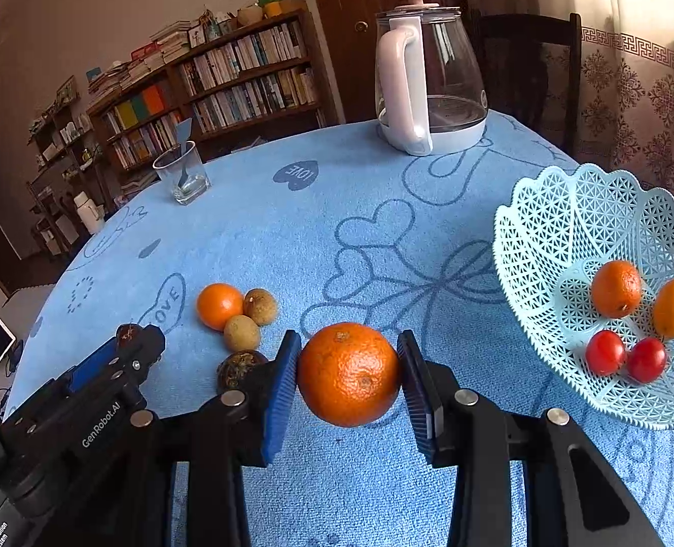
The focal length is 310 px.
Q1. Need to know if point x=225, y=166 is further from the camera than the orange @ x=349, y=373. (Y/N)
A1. Y

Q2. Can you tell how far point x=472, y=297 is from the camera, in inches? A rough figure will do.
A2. 8 inches

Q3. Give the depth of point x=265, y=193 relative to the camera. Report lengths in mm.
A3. 372 millimetres

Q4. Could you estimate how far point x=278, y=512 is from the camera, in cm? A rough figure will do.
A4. 13 centimetres

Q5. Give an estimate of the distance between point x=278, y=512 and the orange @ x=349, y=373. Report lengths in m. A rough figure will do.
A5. 0.11 metres

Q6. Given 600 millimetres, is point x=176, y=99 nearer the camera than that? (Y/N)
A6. N

